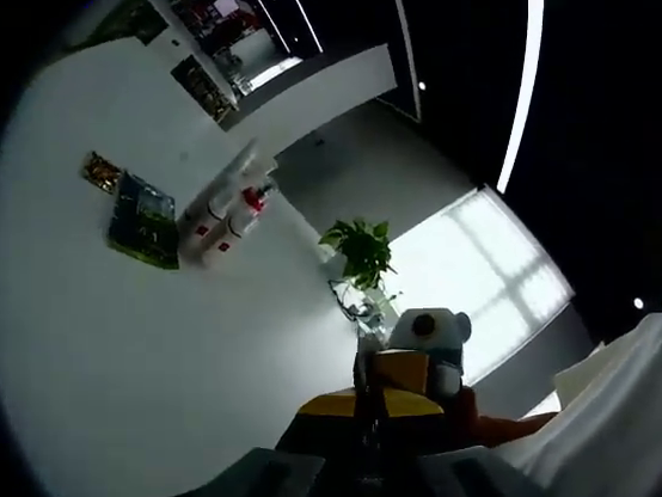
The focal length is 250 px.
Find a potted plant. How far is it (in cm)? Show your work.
Pixel: (360, 241)
Opposite edges: (352, 224), (362, 290)
Apparent size = √((362 − 352)² + (290 − 224)²) = 67 px
True size ≈ 35.2 cm
Depth = focal length × true size / apparent size = 250 × 35.2 / 67 = 131.3 cm
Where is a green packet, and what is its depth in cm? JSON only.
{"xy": [155, 229], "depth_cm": 24.6}
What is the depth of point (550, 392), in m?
1.92
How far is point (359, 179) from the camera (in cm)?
300.7
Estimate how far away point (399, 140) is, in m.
3.11
